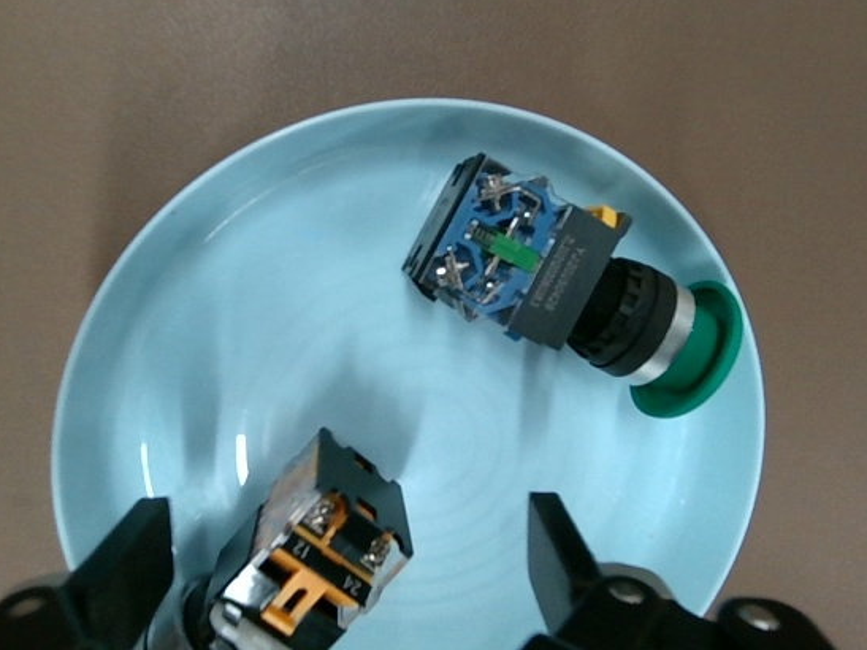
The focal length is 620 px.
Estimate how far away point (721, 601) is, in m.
0.197
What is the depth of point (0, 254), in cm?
15.7
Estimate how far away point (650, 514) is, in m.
0.184
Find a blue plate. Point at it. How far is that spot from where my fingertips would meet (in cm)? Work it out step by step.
Where the fingertips would meet: pixel (353, 508), depth ~ 16.4 cm
Blue plate: pixel (257, 317), depth ~ 16.3 cm
Forward = object depth - fingertip depth = 16.3 - 16.4 = -0.1 cm
Right of the fingertips ~ -2.5 cm
Down from the fingertips ~ -5.1 cm
Total distance = sqrt(forward**2 + right**2 + down**2) = sqrt((-0.1)**2 + (-2.5)**2 + (-5.1)**2) = 5.7 cm
